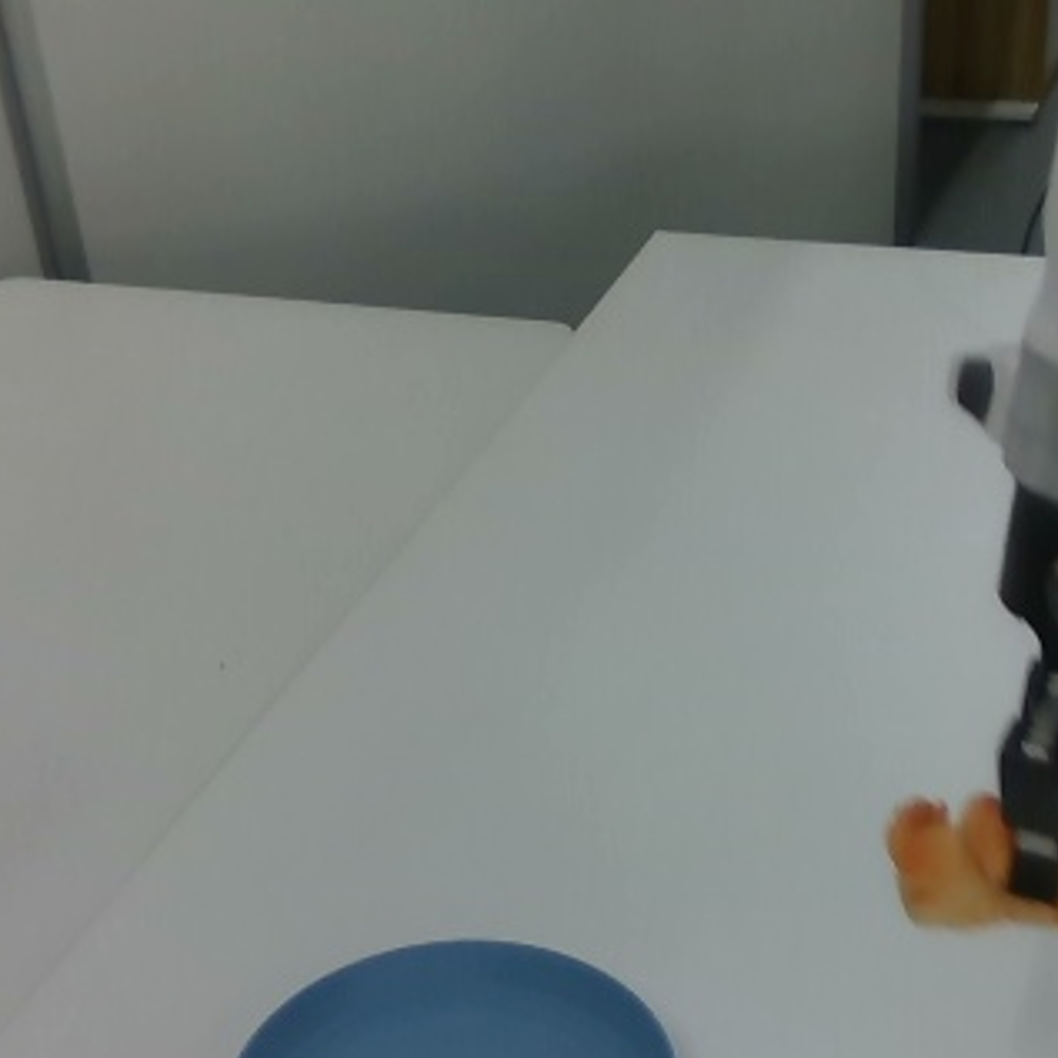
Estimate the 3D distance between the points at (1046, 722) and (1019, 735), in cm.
1.2
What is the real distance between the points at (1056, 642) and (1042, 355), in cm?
10.8
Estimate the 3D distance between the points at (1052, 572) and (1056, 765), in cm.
7.2
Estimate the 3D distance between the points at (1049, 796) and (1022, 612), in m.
0.071
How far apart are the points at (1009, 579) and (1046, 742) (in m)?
0.066
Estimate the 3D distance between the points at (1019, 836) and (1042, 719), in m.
0.083
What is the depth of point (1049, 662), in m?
0.774
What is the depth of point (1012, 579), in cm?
78.0
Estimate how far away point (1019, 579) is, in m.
0.776
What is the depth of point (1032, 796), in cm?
78.8
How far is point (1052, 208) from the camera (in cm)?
71.2
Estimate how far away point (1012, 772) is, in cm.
77.9
